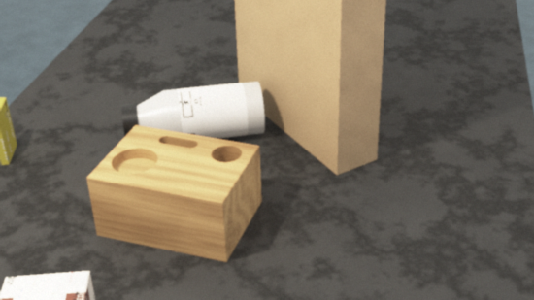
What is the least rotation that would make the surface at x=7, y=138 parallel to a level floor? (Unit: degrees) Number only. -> 89
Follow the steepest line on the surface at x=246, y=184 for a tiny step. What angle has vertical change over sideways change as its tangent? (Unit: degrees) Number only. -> 90
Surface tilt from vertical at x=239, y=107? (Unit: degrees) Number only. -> 35
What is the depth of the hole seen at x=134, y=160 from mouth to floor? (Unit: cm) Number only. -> 1
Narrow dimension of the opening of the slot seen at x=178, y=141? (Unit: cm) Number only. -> 1
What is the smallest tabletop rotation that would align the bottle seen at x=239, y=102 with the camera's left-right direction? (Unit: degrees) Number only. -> 10
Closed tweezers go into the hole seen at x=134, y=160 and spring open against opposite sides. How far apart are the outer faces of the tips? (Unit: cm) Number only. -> 3
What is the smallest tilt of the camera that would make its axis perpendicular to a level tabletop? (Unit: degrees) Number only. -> 57
